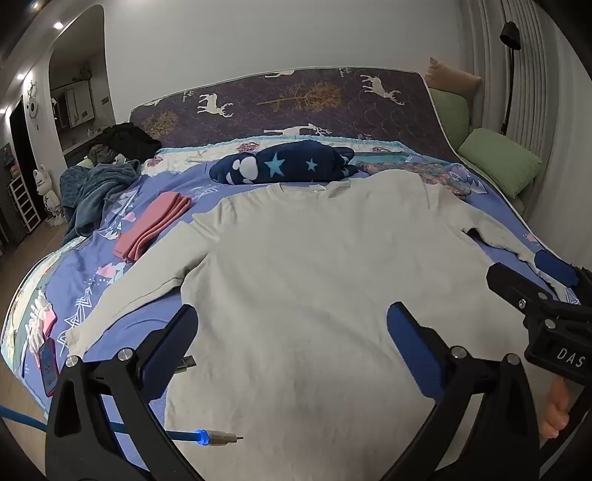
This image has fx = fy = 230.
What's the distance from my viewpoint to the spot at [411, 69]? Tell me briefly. I'd estimate 99.9 cm.
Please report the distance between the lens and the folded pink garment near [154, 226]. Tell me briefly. 43.1 cm.
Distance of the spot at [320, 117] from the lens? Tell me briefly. 103.3 cm from the camera.
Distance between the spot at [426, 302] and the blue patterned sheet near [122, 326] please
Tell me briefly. Looks like 38.9 cm.
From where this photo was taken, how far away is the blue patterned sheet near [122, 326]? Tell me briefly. About 23.0 cm from the camera.
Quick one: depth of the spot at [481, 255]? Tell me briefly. The camera is 26.1 cm from the spot at [481, 255].
